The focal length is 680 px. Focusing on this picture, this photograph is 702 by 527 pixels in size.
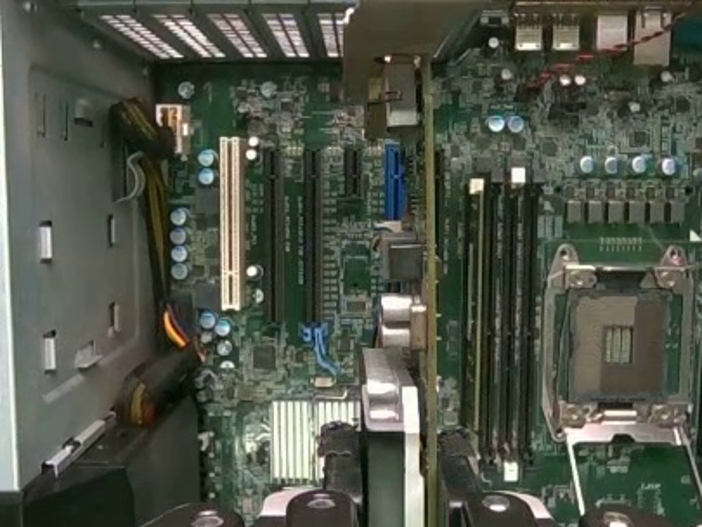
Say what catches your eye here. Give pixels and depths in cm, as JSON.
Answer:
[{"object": "gpu", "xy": [394, 427], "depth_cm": 13.3}, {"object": "motherboard", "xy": [321, 257], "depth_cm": 35.0}]

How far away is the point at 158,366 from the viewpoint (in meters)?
0.294

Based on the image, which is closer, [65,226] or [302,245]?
[65,226]

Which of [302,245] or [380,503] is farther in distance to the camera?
[302,245]

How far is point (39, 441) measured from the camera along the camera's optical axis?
22.9cm

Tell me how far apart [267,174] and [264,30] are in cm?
8.3

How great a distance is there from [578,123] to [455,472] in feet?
0.835

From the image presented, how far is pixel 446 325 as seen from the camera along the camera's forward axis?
0.353 m

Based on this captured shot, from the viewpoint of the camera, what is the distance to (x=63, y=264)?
247 mm

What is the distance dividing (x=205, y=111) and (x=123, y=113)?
0.072 m

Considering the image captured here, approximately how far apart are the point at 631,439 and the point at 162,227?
0.853ft

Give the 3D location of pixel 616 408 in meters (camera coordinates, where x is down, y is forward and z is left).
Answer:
(0.075, 0.352, -0.137)

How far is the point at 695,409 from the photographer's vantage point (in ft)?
1.164

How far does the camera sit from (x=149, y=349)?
13.48 inches

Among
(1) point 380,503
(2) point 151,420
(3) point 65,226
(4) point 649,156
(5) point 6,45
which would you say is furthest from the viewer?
(4) point 649,156

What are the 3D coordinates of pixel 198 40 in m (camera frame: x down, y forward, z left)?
(-0.097, 0.294, 0.066)

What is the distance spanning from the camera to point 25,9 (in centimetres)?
21.5

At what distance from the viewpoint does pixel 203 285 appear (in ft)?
1.149
